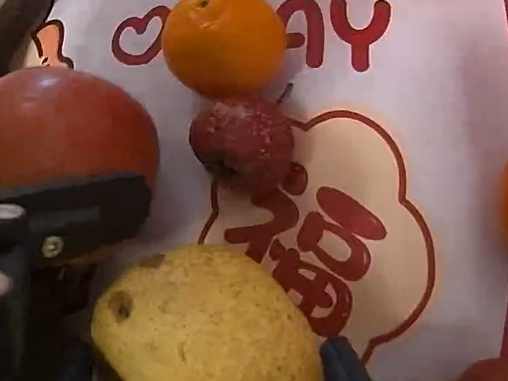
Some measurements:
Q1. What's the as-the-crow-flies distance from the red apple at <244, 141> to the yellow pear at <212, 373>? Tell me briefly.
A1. Estimated: 68 mm.

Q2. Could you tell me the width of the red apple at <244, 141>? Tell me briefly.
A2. 29 mm or so.

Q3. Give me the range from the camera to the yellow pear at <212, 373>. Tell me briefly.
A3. Roughly 82 mm from the viewpoint.

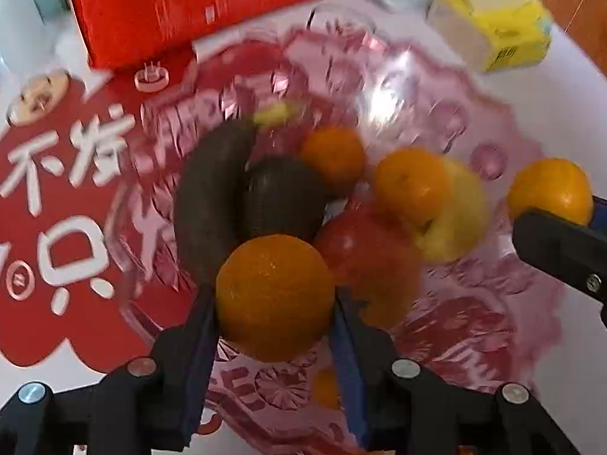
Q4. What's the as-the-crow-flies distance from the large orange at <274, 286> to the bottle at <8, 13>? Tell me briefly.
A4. Estimated: 382 mm.

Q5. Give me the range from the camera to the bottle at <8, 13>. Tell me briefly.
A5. Roughly 273 mm from the viewpoint.

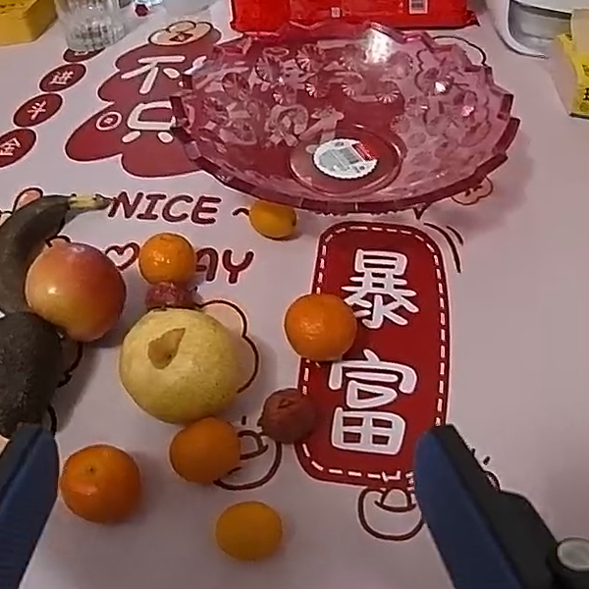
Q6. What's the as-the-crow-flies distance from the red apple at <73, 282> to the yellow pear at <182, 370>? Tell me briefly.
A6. Estimated: 97 mm.

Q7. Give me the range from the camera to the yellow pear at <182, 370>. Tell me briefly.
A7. Roughly 318 mm from the viewpoint.

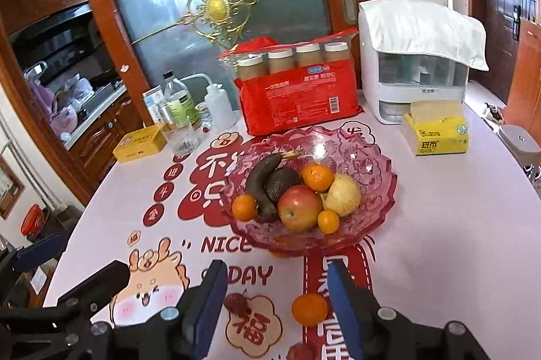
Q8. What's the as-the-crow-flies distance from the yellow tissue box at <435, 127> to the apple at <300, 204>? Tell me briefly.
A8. Estimated: 335 mm.

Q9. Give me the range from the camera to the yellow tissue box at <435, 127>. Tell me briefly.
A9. Roughly 417 mm from the viewpoint.

